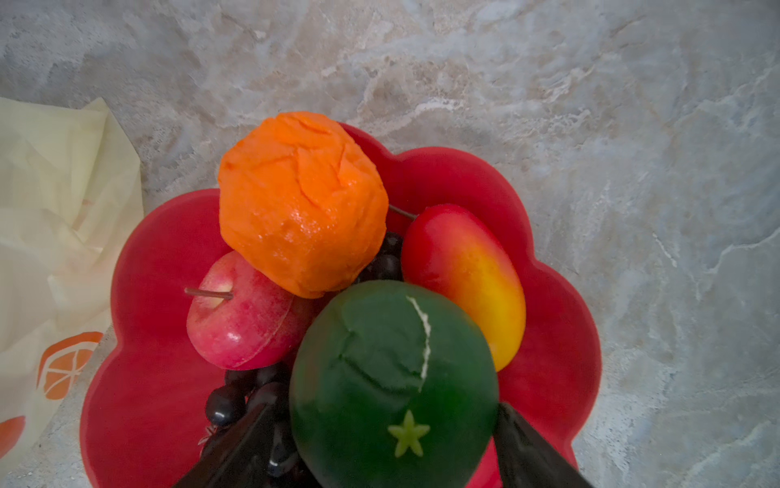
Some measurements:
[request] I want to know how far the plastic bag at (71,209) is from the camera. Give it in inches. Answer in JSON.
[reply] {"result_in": 7}
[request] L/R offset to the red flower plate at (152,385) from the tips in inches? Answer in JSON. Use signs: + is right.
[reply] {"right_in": -5}
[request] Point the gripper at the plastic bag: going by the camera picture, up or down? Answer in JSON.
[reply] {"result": "up"}
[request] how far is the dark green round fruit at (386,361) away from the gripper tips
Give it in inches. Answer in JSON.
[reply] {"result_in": 1}
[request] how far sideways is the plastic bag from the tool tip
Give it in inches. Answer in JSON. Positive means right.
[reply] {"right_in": -8}
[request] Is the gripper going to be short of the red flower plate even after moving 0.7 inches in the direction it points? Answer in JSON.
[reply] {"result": true}
